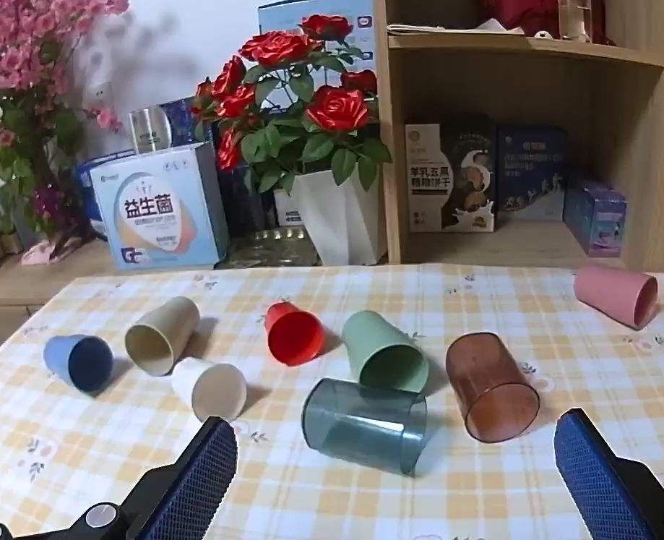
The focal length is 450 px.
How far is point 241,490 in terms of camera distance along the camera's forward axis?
0.35 metres

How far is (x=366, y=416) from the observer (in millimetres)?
339

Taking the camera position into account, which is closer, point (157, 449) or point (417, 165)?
point (157, 449)

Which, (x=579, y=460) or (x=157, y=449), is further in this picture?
(x=157, y=449)

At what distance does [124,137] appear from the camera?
1128mm

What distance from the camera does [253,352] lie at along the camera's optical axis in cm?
54.6

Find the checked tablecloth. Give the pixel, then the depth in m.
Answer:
[399, 512], 0.315 m

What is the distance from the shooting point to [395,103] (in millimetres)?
631

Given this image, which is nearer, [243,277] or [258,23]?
[243,277]

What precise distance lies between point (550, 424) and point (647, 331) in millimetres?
234

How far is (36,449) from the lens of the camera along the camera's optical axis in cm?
41.3

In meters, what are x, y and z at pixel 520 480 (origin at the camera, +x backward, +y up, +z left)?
(-0.321, -0.177, -0.156)

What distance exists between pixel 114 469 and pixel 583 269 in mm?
615

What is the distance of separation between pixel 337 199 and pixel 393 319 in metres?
0.22

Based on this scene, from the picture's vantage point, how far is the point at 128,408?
0.47 meters

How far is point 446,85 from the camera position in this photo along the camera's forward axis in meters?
0.88

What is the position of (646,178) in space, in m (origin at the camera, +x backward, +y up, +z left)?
(-0.583, 0.162, -0.501)

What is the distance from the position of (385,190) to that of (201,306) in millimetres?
331
